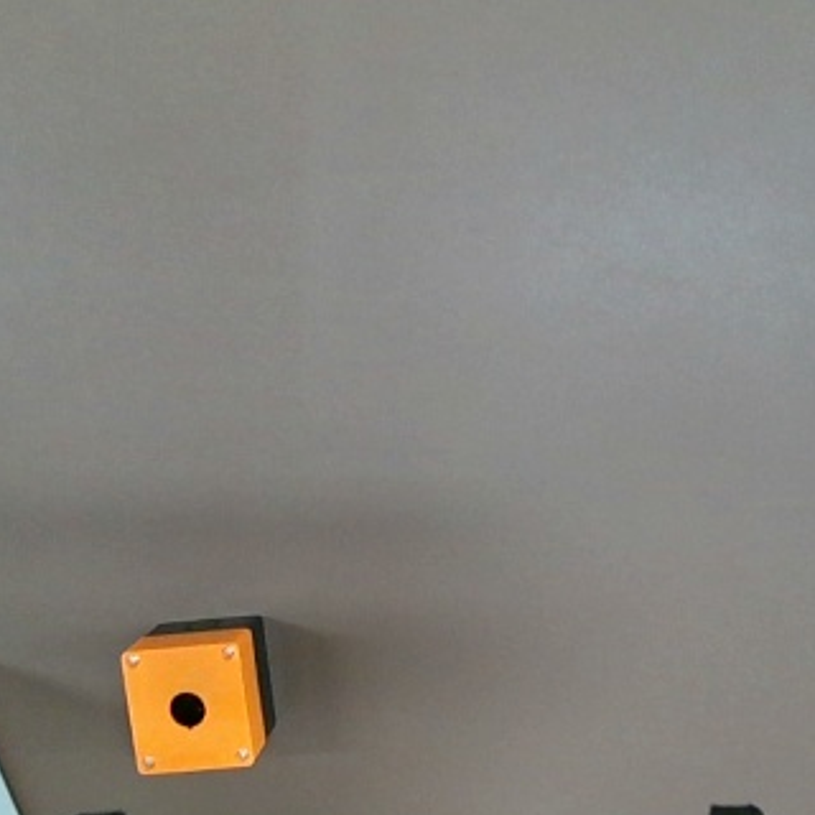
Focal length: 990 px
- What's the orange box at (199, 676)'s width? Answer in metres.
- 0.082 metres
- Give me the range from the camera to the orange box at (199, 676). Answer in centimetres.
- 58.3 centimetres
